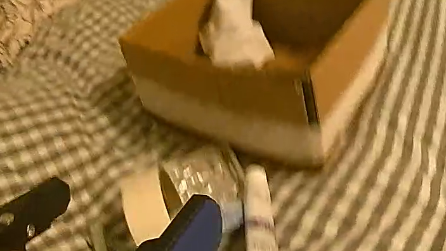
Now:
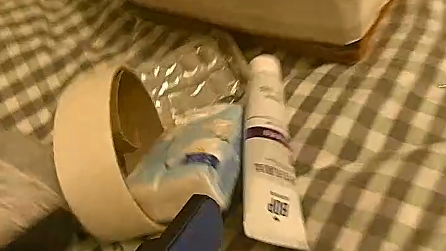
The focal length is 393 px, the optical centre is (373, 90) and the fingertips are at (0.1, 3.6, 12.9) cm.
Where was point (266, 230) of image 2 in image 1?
out of view
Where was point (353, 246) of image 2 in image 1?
out of view
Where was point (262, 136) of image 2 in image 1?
[257, 226]
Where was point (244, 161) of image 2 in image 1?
[246, 240]
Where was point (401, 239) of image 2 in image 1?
out of view
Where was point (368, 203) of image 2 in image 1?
out of view
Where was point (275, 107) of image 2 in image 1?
[264, 207]
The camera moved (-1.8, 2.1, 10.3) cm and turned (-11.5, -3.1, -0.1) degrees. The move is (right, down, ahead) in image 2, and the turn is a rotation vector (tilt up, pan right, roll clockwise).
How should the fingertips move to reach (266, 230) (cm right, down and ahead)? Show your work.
Match in image 1: out of view, so can't triangulate
Depth ≈ 14.9 cm
Right of the camera ≈ -4.4 cm
Down from the camera ≈ 5.7 cm
From the fingertips = (right, down, depth) - fingertips = (-4.4, 5.7, 14.9) - (0.1, 3.6, 12.9) = (-4.5, 2.1, 2.0) cm
Would closing now pinch that exact spot? no
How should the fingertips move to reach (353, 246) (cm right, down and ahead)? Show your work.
Match in image 1: out of view, so can't triangulate
Depth ≈ 15.7 cm
Right of the camera ≈ -0.9 cm
Down from the camera ≈ 6.6 cm
From the fingertips = (right, down, depth) - fingertips = (-0.9, 6.6, 15.7) - (0.1, 3.6, 12.9) = (-1.0, 3.0, 2.8) cm
Would closing now pinch that exact spot? no
